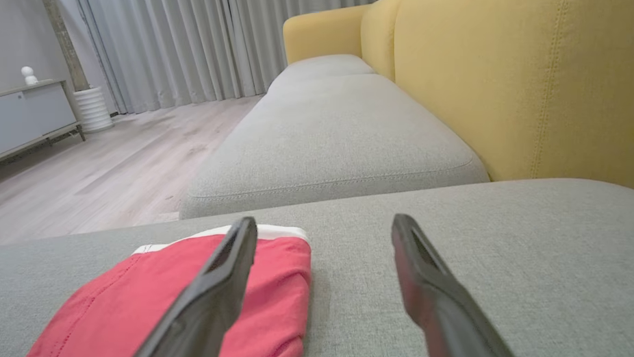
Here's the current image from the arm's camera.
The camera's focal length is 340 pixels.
Seen from the camera, the spot at x=211, y=59 lies at a depth of 349 cm.
Along the camera's viewing axis, the spot at x=205, y=351 is 7 cm out.
The spot at x=257, y=75 has a depth from the camera of 354 cm.
The camera sees the spot at x=515, y=70 at a depth of 51 cm.
